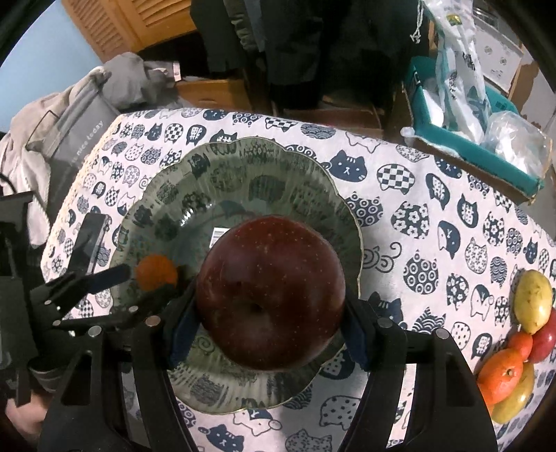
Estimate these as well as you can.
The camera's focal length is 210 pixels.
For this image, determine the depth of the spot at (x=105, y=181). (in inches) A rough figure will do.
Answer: 12 inches.
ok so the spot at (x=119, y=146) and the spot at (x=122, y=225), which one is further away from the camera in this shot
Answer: The spot at (x=119, y=146).
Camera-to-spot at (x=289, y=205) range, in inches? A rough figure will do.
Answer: 8 inches.
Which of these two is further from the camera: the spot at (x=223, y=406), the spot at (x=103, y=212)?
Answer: The spot at (x=103, y=212).
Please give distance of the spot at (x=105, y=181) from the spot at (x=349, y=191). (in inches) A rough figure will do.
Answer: 16 inches.
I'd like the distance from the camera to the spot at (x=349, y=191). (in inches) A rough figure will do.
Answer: 8 inches.
